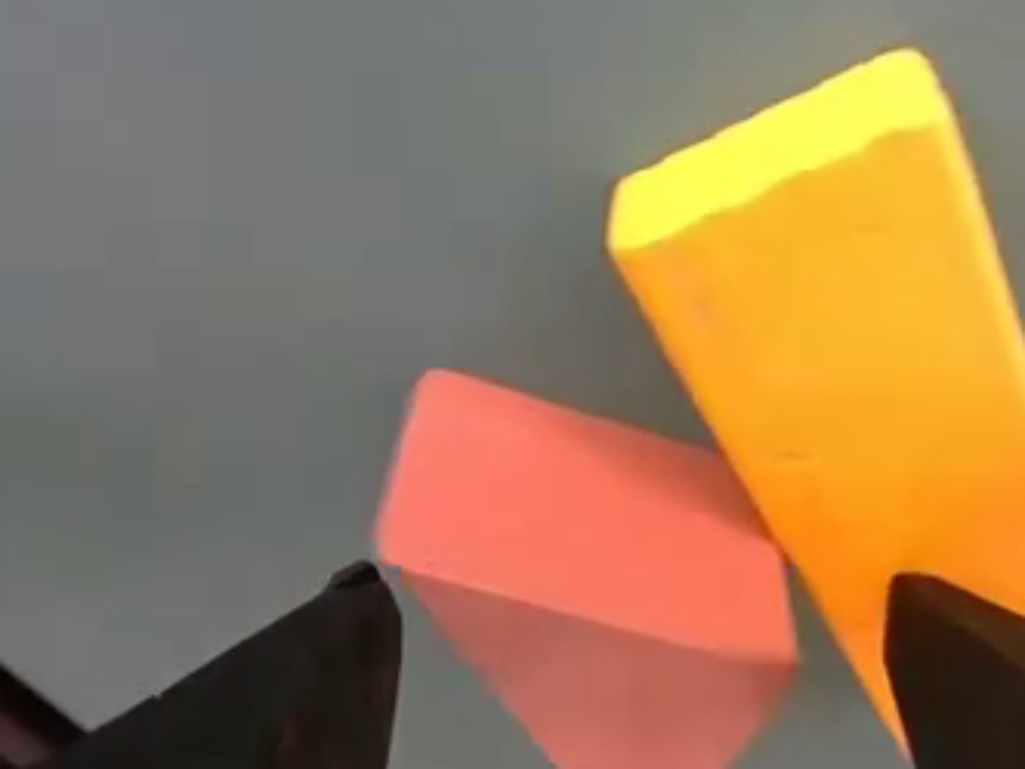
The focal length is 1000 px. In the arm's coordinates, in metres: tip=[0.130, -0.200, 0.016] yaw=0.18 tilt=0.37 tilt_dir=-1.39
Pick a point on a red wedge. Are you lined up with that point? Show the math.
Red wedge: pixel (597, 600)
Where the gripper would land: (650, 613)
Offset right in the picture ≈ -0.006 m
Offset up in the picture ≈ 0.010 m
Picture right, in the arm's axes = (cos(yaw), sin(yaw)) = (cos(0.18), sin(0.18)) = (0.984, 0.179)
Picture up, in the arm's axes = (-sin(yaw), cos(yaw)) = (-0.179, 0.984)
Move = offset right × picture right + offset up × picture up = -0.006 × (0.984, 0.179) + 0.010 × (-0.179, 0.984) = (-0.008, 0.009) m
New position = tip + move = (0.130, -0.200) + (-0.008, 0.009) = (0.122, -0.191) m
Length of the move = √((-0.008)² + 0.009²) = 0.012 m
Lined up (within 0.02 m)? 0.012 < 0.02, so yes
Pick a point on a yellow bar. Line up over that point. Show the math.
Yellow bar: pixel (875, 365)
Where the gripper would land: (650, 613)
Offset right in the picture ≈ 0.019 m
Offset up in the picture ≈ 0.030 m
Picture right, in the arm's axes = (cos(yaw), sin(yaw)) = (cos(0.18), sin(0.18)) = (0.984, 0.179)
Picture up, in the arm's axes = (-sin(yaw), cos(yaw)) = (-0.179, 0.984)
Move = offset right × picture right + offset up × picture up = 0.019 × (0.984, 0.179) + 0.030 × (-0.179, 0.984) = (0.013, 0.033) m
New position = tip + move = (0.130, -0.200) + (0.013, 0.033) = (0.143, -0.167) m
Length of the move = √(0.013² + 0.033²) = 0.035 m
Already lined up (within 0.02 m)? 0.035 ≥ 0.02, so no
